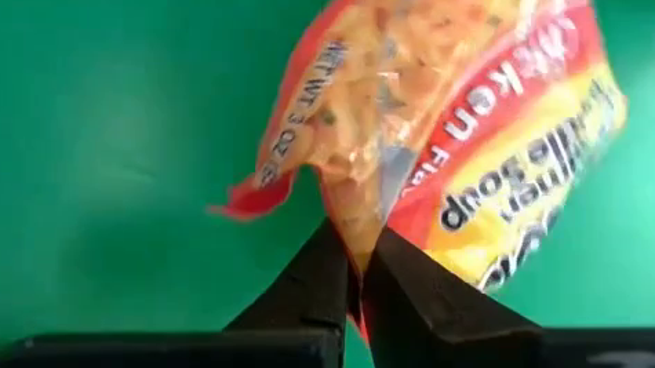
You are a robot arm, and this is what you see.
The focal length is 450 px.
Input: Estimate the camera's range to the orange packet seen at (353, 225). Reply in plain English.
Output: Somewhere near 8.8 cm.
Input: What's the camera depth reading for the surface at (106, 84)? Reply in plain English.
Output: It's roughly 13.9 cm from the lens.
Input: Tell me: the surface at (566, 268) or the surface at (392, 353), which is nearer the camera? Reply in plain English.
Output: The surface at (392, 353) is closer to the camera.
